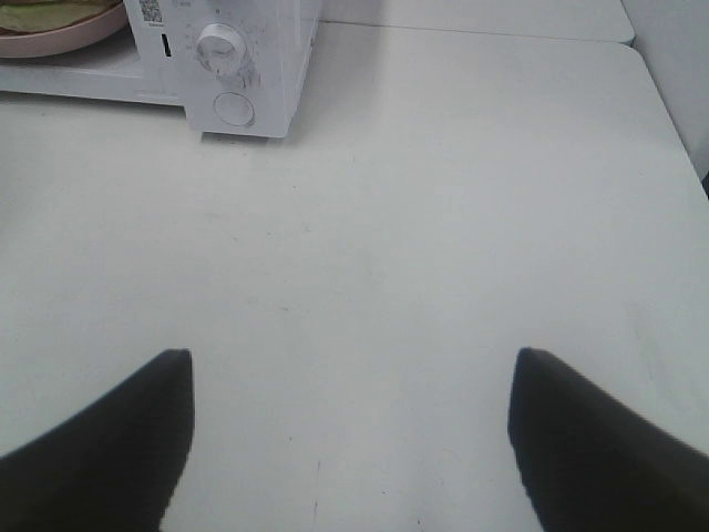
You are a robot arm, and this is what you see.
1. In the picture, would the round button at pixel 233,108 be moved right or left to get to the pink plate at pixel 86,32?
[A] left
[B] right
A
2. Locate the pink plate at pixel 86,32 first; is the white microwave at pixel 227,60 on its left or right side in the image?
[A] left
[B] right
B
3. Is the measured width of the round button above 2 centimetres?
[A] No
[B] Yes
B
